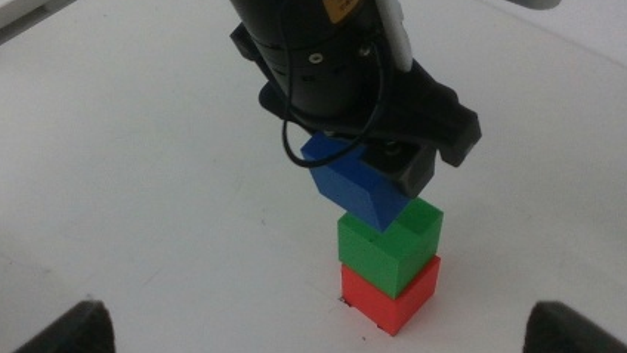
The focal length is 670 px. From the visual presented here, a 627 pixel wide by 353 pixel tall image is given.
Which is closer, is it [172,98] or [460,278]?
[460,278]

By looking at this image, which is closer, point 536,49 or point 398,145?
point 398,145

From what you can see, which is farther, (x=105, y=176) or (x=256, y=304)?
(x=105, y=176)

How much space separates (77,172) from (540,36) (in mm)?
471

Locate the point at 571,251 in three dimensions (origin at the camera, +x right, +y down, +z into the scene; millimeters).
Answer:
(201, 59, 536)

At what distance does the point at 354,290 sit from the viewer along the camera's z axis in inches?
19.25

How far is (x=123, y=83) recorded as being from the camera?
667 millimetres

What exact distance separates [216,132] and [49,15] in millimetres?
320

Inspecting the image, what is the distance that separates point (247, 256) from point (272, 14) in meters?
0.327

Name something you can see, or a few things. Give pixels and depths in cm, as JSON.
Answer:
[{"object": "blue cube", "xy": [358, 186], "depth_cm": 36.4}]

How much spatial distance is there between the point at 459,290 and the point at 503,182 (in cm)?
11.4

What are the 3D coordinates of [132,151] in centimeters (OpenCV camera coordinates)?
(-16.8, -2.3, 61.3)

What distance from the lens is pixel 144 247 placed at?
550 millimetres

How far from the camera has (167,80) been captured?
0.666 meters

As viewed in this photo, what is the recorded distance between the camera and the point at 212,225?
0.560 metres

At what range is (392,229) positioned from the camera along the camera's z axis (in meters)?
0.426

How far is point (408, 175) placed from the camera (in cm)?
33.5

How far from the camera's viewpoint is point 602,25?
2.085 ft
